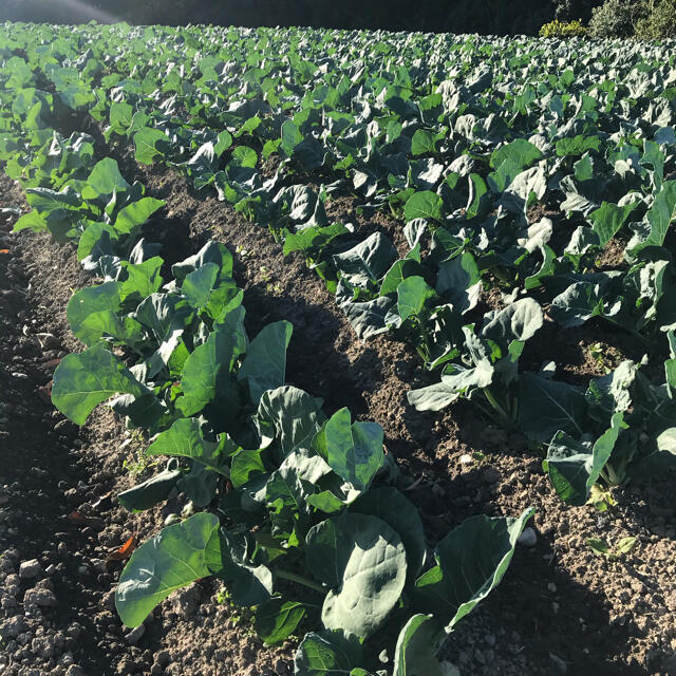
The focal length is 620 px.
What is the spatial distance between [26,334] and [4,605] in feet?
7.85

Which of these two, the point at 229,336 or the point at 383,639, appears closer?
the point at 383,639

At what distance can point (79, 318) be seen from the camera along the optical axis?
3020 mm

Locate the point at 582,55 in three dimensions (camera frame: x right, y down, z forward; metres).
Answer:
(3.18, -3.67, 8.09)

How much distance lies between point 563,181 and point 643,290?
3.51 feet

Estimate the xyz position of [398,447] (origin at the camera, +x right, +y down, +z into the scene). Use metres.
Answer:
(0.26, 0.46, 2.63)

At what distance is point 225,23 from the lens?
27500mm

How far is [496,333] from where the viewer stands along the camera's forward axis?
250 centimetres

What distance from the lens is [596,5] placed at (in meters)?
19.8

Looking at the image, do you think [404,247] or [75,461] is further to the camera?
[404,247]

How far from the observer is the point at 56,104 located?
778 cm

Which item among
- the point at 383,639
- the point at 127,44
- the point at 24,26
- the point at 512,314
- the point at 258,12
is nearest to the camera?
the point at 383,639

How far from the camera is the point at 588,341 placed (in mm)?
2791

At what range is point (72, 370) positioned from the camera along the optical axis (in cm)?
241

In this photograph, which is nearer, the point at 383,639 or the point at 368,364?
the point at 383,639

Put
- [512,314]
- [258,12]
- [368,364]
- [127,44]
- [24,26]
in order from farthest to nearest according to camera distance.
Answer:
[258,12], [24,26], [127,44], [368,364], [512,314]

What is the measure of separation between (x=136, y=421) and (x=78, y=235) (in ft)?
8.13

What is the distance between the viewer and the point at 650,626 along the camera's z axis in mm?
1787

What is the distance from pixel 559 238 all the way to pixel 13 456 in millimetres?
3118

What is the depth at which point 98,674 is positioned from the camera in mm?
2068

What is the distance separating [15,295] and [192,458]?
122 inches

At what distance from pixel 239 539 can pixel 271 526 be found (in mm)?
196

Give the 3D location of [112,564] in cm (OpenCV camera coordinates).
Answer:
(-91, 92, 252)
